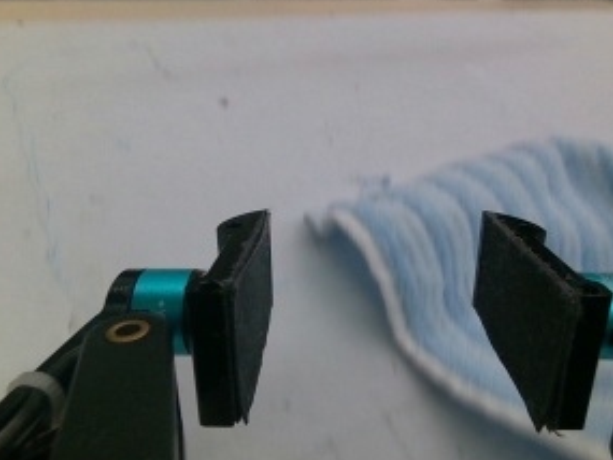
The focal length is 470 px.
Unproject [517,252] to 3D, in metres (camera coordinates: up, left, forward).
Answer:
(-0.004, -0.038, 0.083)

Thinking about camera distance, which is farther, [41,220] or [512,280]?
[41,220]

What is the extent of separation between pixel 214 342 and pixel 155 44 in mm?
243

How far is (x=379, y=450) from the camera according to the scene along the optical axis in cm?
13.8

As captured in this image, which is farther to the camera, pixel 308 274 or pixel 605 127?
pixel 605 127

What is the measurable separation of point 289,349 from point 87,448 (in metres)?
0.107

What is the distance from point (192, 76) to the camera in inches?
10.05

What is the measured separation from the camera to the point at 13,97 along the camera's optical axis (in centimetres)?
21.6

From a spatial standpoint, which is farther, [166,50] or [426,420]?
[166,50]

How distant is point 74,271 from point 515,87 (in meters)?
0.301

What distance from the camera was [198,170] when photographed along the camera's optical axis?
0.674 ft

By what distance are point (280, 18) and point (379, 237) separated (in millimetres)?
220

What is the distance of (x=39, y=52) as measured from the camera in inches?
9.61

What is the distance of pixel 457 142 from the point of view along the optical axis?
0.848 feet

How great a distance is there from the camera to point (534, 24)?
41.8cm

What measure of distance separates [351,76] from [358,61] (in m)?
0.022

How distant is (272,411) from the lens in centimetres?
14.0

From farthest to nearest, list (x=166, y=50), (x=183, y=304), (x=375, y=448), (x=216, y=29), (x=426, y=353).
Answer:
(x=216, y=29), (x=166, y=50), (x=426, y=353), (x=375, y=448), (x=183, y=304)

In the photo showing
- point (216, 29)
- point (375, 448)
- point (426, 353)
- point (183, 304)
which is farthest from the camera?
point (216, 29)

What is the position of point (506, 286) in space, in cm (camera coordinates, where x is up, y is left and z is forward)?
(-1.1, -3.8, 8.6)

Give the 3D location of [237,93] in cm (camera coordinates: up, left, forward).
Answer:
(7.3, 3.7, 25.1)

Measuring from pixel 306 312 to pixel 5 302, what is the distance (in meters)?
0.095

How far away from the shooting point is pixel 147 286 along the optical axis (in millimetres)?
79
